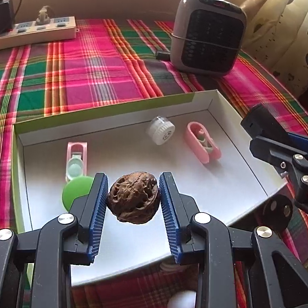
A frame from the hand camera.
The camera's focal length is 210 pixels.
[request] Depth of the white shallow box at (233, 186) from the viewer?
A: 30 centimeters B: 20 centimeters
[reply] B
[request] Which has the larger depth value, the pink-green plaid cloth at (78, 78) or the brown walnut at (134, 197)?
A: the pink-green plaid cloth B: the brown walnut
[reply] A
